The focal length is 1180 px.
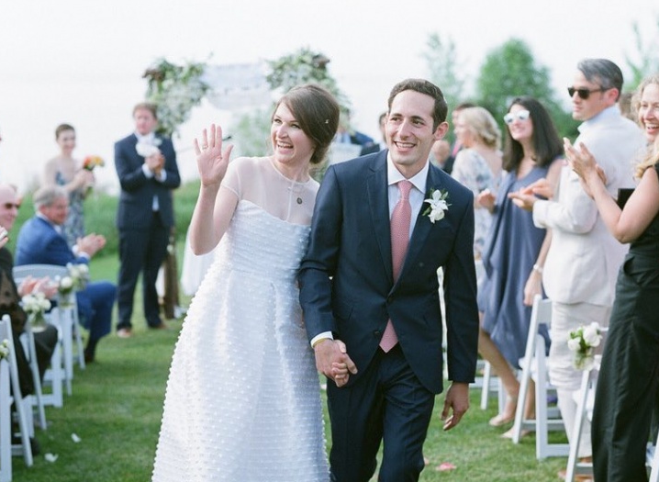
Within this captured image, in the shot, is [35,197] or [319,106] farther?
[35,197]

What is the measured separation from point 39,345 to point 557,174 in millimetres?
3720

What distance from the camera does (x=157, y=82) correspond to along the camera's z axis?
12850 mm

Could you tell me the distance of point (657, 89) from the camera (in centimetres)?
493

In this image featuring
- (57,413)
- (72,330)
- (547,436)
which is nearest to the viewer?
(547,436)

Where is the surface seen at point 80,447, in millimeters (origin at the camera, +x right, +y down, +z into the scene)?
(-1644, 1362, 7786)

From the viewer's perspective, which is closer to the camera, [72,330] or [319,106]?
[319,106]

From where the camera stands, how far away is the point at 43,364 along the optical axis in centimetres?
833

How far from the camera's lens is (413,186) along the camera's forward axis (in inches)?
178

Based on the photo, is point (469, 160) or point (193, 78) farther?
point (193, 78)

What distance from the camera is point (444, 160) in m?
12.4

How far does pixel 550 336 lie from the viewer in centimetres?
720

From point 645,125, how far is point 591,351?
4.66 feet

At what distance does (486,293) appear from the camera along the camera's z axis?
8376 millimetres

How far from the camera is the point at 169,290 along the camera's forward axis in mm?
13920

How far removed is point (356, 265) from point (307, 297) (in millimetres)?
222

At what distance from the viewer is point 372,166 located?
14.8ft

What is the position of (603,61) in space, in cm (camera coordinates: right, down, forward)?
(145, -95, 630)

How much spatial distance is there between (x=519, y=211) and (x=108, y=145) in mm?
8754

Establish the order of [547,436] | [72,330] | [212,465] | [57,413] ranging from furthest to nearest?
[72,330] → [57,413] → [547,436] → [212,465]

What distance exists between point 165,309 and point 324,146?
31.6 ft

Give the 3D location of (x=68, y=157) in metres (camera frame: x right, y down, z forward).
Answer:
(-2.97, -0.95, 13.44)

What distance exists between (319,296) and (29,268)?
5.54 meters
